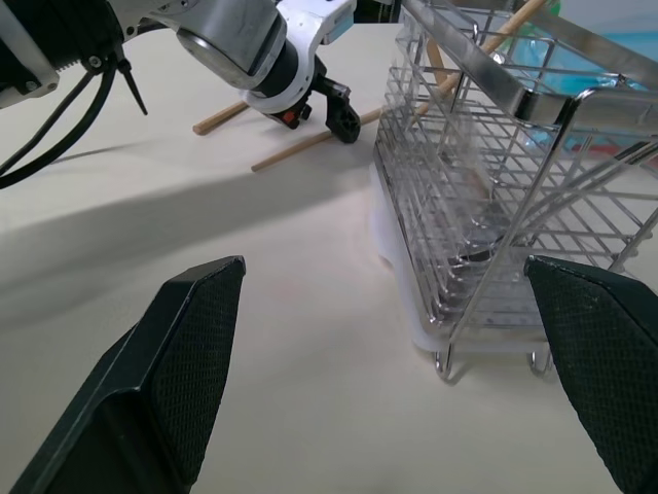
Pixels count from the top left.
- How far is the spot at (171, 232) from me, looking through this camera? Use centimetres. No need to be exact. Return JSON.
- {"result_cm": 27}
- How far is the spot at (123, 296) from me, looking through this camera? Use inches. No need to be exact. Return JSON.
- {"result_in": 9}
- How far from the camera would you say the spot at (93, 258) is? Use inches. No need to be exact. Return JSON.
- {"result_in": 10}
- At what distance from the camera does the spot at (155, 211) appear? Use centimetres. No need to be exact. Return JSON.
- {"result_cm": 29}
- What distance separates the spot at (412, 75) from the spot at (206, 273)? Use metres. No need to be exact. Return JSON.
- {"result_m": 0.23}
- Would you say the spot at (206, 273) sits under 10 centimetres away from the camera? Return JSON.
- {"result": true}
